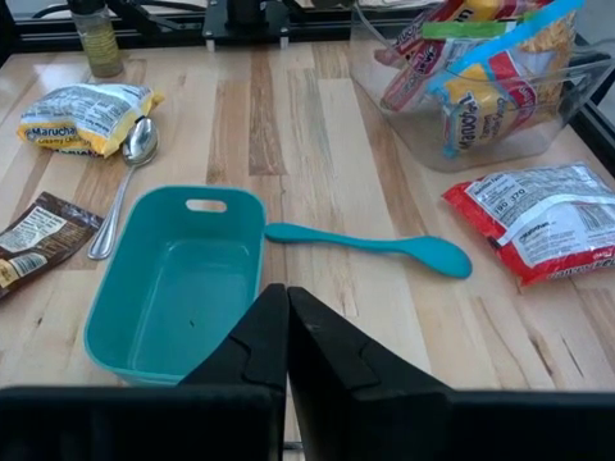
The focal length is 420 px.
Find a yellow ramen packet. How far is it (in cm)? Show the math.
Position in the image: (82, 119)
Edges: (21, 121), (136, 121)
Size in the image = 136 − 21 = 115 px
Physical size ≈ 12.8 cm
Distance = focal length × physical size / size in the image = 420 × 12.8 / 115 = 46.7 cm
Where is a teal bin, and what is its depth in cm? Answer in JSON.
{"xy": [181, 281], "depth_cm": 34.4}
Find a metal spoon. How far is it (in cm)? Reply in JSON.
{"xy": [139, 149], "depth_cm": 44.0}
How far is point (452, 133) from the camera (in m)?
0.392
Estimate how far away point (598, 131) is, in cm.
42.9
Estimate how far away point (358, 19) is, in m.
0.497
